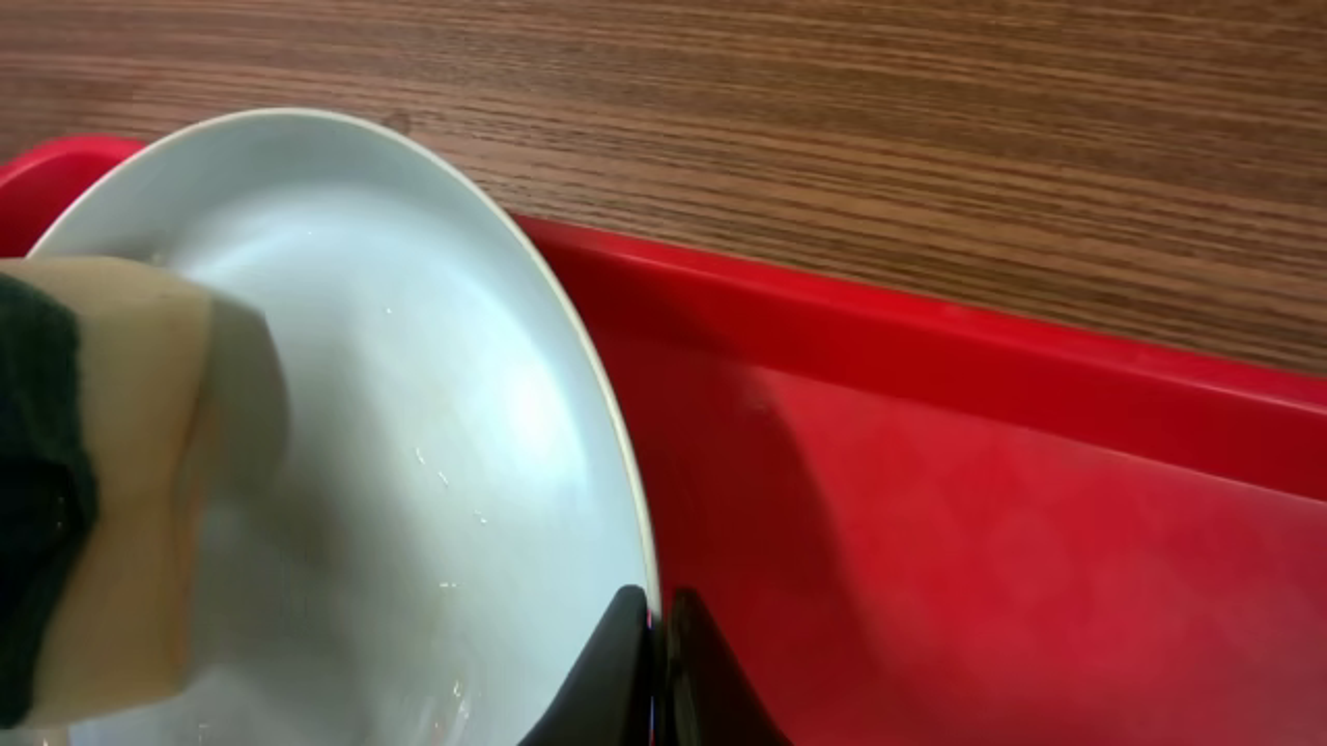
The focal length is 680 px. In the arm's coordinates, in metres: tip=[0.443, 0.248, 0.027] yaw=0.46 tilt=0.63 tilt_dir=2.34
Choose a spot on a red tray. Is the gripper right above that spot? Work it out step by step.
Red tray: at (987, 508)
Spot straight below the gripper: (694, 585)
Error right in the picture ≈ 0.052 m
Error up in the picture ≈ 0.014 m
Picture right, in the arm's axes = (cos(yaw), sin(yaw)) = (cos(0.46), sin(0.46)) = (0.896, 0.444)
Picture up, in the arm's axes = (-sin(yaw), cos(yaw)) = (-0.444, 0.896)
Move = error right × picture right + error up × picture up = 0.052 × (0.896, 0.444) + 0.014 × (-0.444, 0.896) = (0.040, 0.036) m
New position = tip + move = (0.443, 0.248) + (0.040, 0.036) = (0.483, 0.284) m
Length of the move = √(0.040² + 0.036²) = 0.054 m
Lined up (within 0.02 m)? 0.054 ≥ 0.02, so no
